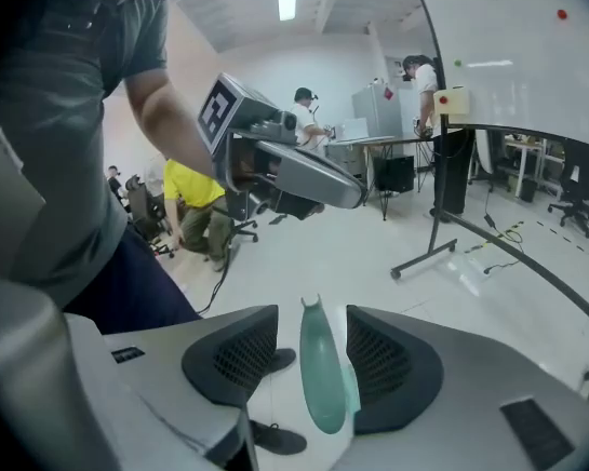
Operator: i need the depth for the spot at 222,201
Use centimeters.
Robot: 155.2cm
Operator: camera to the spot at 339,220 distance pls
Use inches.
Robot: 77.1in
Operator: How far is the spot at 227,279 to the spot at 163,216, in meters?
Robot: 2.252m
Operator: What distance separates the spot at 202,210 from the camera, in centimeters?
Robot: 156.3cm
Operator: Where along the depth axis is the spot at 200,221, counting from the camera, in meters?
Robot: 1.563m
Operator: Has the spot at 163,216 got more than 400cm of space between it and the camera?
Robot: nope
